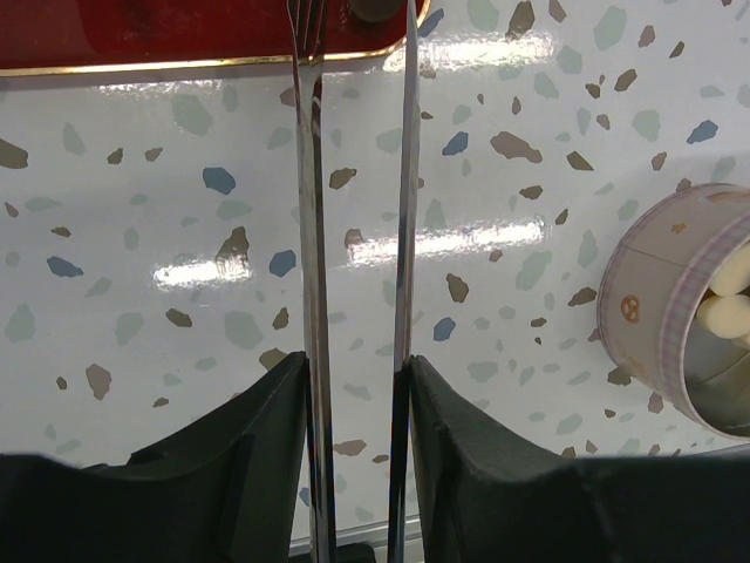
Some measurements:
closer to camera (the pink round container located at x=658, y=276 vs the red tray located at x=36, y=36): The red tray
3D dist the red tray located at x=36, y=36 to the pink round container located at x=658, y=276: 30.9 cm
